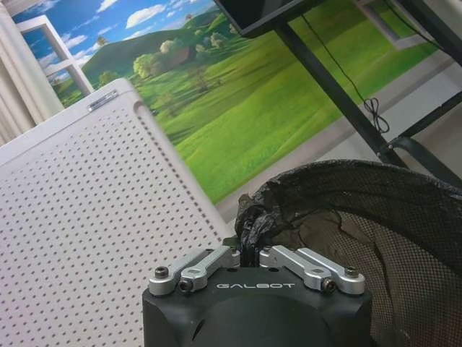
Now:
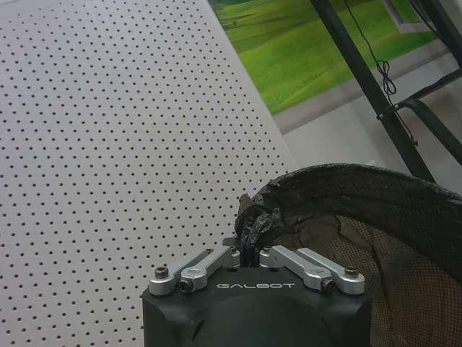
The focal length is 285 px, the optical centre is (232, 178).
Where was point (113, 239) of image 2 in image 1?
out of view
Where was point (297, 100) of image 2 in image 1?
[290, 146]
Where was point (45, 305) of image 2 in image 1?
out of view
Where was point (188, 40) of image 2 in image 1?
[133, 174]
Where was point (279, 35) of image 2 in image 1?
[264, 83]
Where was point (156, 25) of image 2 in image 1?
[105, 166]
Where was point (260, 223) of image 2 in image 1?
moved
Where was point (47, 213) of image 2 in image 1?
out of view
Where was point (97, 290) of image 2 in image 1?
out of view
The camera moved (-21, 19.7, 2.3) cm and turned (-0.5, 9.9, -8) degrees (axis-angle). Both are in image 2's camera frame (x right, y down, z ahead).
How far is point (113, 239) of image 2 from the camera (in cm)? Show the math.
In image 1: out of view, so can't triangulate
Depth ≈ 42.0 cm
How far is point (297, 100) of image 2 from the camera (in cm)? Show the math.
In image 1: (290, 146)
Lens distortion: small
Corrected for the turn = (290, 146) rotated by (0.5, -9.9, 8) degrees = (244, 149)
Disparity in x = 244 - 297 = -53 px
Pixels from centre = 244 - 232 = 12 px
Depth = (focal length × move right - pixels from centre × move ahead) / disparity = (285 × (-21) - 12 × 2.3) / (-53) = (-5985 - 27.6) / (-53) = -6012.6 / (-53) = 113.4 cm
